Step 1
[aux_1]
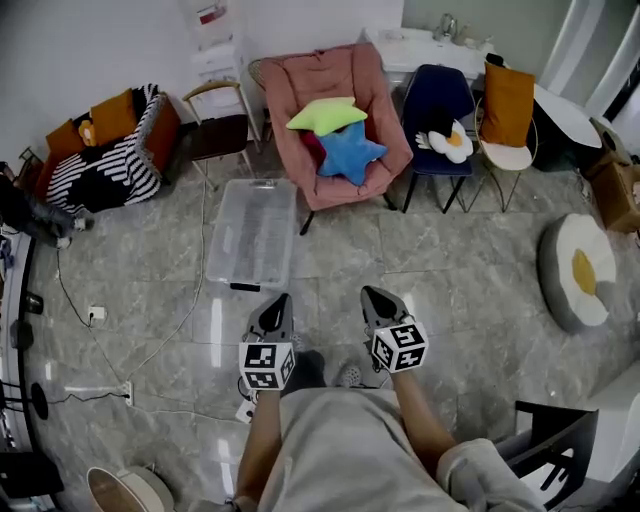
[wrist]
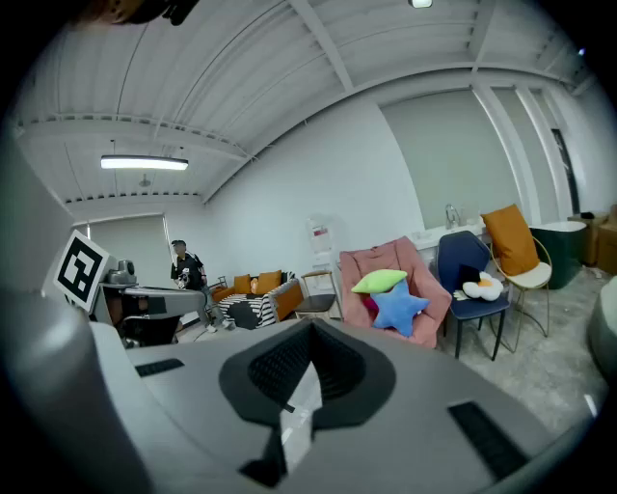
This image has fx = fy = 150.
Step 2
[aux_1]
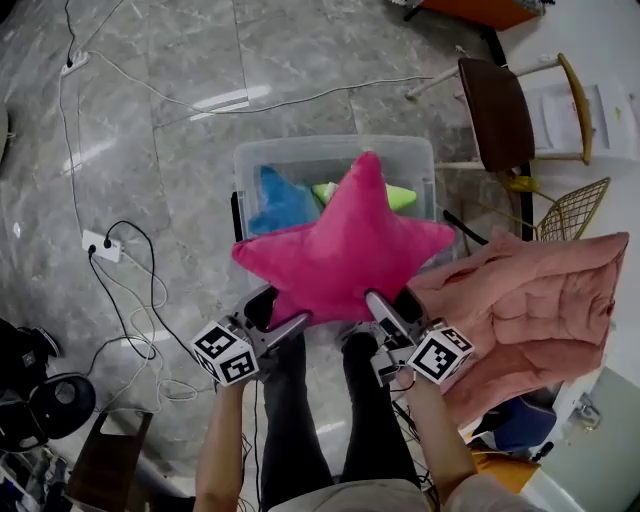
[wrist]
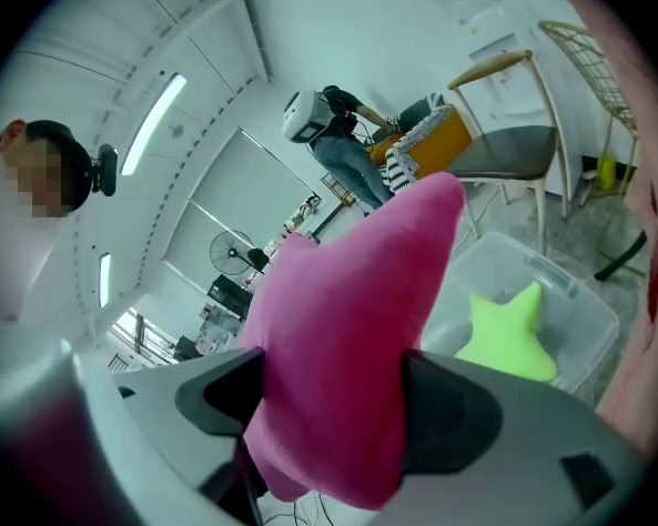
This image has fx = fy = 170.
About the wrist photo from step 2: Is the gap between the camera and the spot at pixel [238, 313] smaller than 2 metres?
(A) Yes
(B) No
B

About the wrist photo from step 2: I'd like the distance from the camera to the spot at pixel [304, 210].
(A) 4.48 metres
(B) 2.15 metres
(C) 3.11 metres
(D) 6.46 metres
C

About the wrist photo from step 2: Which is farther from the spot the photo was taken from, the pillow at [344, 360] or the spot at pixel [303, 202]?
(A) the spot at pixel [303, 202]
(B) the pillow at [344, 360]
A

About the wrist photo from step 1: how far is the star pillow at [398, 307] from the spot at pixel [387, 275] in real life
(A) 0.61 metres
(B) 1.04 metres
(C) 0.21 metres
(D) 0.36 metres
C

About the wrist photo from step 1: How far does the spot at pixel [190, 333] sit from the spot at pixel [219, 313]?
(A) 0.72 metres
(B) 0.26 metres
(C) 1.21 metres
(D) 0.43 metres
A

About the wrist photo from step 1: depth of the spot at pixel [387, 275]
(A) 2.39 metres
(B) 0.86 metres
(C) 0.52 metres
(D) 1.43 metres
B

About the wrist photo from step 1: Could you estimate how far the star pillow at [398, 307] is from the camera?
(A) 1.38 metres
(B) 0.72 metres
B

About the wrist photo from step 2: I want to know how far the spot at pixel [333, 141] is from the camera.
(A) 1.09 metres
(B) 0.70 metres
A

